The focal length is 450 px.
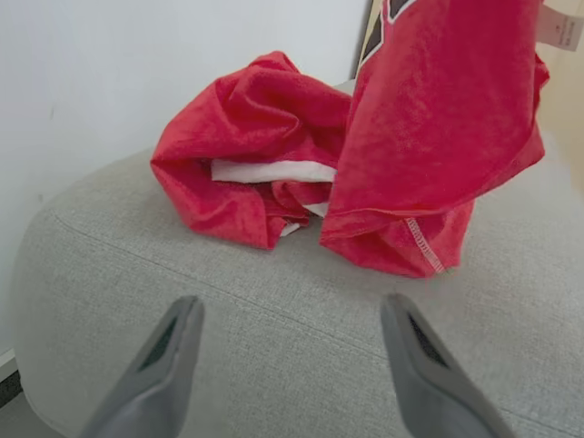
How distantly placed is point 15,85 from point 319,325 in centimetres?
39.6

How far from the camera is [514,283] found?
1.130 feet

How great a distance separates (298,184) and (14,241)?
0.36 metres

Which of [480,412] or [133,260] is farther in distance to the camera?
[133,260]

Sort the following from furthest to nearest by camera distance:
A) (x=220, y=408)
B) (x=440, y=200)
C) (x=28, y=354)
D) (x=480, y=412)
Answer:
(x=28, y=354), (x=220, y=408), (x=440, y=200), (x=480, y=412)

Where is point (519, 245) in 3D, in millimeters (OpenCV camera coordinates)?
(200, 24, 393)

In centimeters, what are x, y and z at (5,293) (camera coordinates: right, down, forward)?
(-34.1, 8.8, 50.8)

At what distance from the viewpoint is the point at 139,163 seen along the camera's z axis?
43.3cm

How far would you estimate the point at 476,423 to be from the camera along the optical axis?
0.07 m

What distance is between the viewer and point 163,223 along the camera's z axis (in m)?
0.36

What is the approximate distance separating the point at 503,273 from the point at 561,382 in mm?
95

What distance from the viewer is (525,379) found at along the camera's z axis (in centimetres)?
28.1

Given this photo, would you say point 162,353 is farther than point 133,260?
No

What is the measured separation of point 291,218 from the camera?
0.36 m

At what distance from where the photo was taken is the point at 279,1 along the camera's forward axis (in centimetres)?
92.9

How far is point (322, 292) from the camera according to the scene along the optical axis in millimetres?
317

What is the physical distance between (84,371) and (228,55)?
2.042 feet
